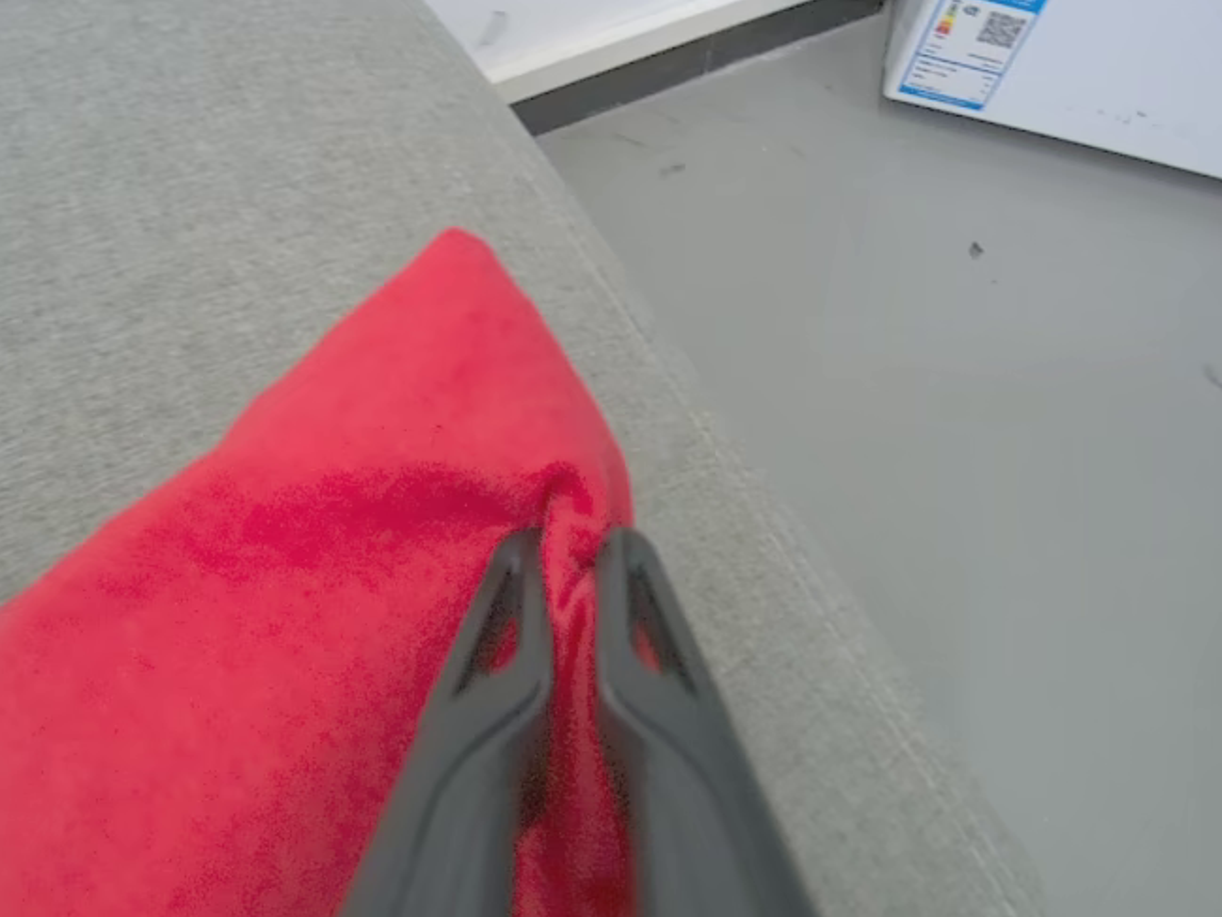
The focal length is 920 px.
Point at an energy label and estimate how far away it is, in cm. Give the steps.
Position in the image: (972, 38)
Opposite edges: (929, 22), (1011, 64)
Apparent span = √((1011 − 929)² + (64 − 22)²) = 92 px
Real span ≈ 7.7 cm
Depth = focal length × real span ÷ apparent span = 920 × 7.7 ÷ 92 = 77.0 cm
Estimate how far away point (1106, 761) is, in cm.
53.6
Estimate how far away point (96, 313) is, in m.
0.227
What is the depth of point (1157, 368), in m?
0.688
